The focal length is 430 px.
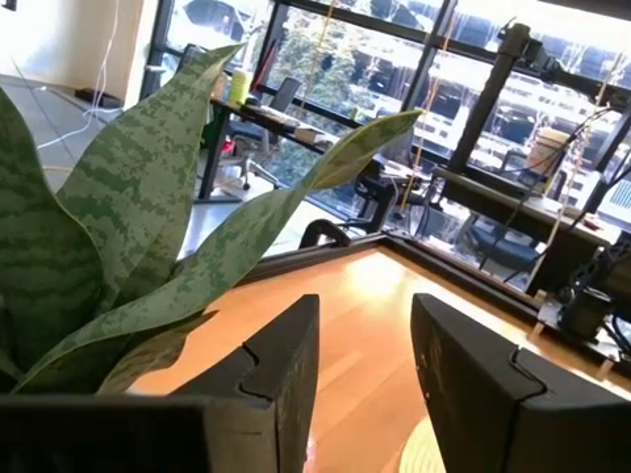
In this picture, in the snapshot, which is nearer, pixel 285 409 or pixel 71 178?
pixel 285 409

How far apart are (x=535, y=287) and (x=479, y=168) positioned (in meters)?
0.370

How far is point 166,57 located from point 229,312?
214.79 inches

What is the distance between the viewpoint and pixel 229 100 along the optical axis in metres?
2.706

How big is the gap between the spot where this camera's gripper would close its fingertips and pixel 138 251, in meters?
0.088

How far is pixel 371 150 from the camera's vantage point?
0.365ft

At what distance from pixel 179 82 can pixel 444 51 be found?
12.588ft

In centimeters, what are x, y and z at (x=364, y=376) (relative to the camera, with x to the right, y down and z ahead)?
(4.9, 13.9, 41.7)

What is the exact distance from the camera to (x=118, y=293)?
14.5cm

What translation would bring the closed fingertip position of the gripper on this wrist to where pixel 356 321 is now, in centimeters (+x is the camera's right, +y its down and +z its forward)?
(3.7, 8.3, 40.7)

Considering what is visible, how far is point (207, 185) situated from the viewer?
358.2 cm

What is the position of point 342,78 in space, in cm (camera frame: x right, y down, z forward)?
(26.5, -154.2, 415.1)

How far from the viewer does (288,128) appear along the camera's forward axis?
8.117 feet

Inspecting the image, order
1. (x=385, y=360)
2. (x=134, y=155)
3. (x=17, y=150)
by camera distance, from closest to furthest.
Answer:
1. (x=17, y=150)
2. (x=134, y=155)
3. (x=385, y=360)

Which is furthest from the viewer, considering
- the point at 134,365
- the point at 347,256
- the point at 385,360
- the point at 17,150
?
the point at 347,256

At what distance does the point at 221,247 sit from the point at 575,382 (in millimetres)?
92

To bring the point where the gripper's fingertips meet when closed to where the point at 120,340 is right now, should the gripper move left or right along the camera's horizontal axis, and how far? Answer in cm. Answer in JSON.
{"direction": "left", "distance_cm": 7.1}

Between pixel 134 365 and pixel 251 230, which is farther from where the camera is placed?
pixel 134 365

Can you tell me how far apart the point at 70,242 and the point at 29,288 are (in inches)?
0.82

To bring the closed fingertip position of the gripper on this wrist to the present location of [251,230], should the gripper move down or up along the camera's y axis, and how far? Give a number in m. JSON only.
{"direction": "up", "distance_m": 0.022}

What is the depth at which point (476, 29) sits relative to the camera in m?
3.480

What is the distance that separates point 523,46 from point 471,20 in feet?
9.408

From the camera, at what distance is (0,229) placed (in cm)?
11.9

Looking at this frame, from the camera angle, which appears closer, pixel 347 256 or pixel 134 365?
pixel 134 365

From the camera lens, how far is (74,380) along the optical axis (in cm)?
12.9

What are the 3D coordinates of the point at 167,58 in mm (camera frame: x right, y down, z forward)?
(-1759, -2120, 5124)

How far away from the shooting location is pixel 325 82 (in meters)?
4.250
